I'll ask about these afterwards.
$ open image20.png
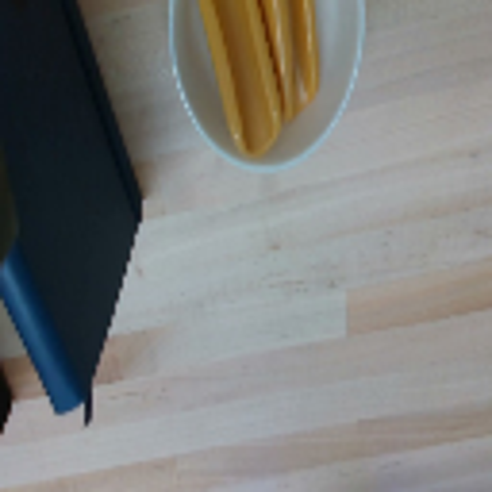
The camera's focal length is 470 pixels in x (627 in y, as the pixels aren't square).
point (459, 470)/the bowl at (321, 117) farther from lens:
Point (459, 470).
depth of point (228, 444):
44.5 cm.
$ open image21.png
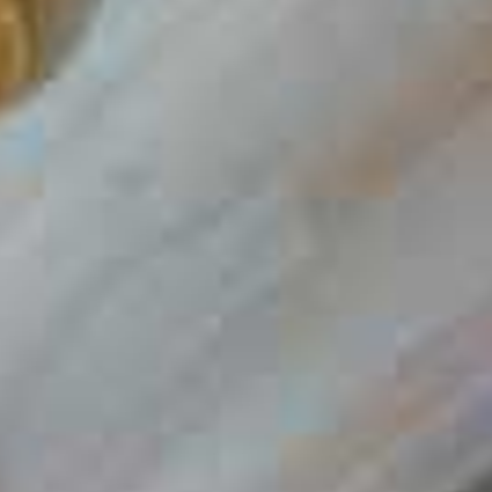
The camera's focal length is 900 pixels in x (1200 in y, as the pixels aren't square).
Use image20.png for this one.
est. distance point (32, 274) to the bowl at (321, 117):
18.2 cm.
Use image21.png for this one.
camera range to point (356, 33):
35.2 cm.
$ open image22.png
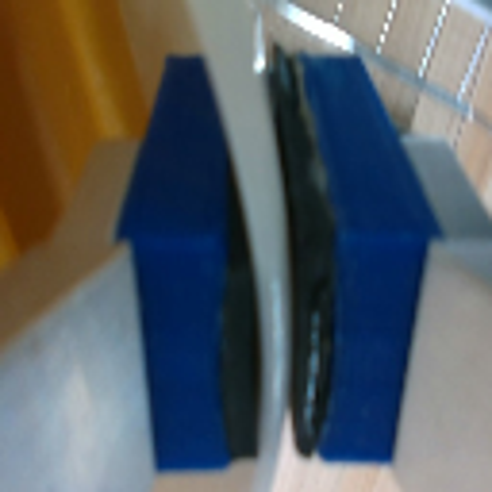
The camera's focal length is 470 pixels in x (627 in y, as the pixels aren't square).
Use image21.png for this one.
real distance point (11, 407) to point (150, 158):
11.2 cm.
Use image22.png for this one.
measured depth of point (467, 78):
31.2 cm.
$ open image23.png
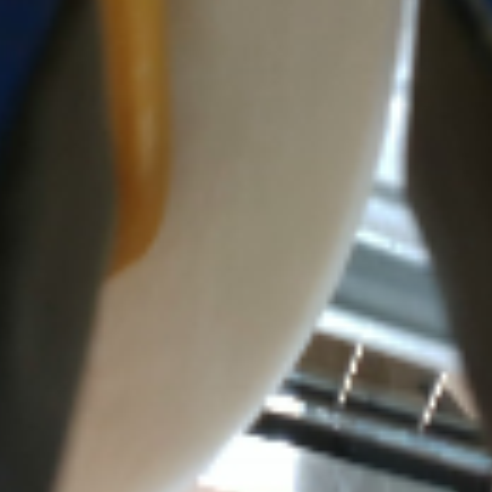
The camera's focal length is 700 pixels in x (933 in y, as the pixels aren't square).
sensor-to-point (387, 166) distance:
24.5 cm.
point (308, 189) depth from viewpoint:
17.5 cm.
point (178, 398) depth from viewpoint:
18.0 cm.
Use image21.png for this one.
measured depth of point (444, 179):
39.4 cm.
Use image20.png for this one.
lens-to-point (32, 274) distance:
21.0 cm.
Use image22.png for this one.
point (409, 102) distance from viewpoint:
31.6 cm.
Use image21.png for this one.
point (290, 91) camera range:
35.7 cm.
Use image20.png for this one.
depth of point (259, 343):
40.4 cm.
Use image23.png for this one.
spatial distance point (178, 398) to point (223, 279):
2.6 cm.
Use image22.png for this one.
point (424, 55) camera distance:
30.5 cm.
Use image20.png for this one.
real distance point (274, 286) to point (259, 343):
4.5 cm.
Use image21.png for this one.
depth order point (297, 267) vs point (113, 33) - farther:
Point (297, 267).
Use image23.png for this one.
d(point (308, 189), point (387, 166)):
7.8 cm.
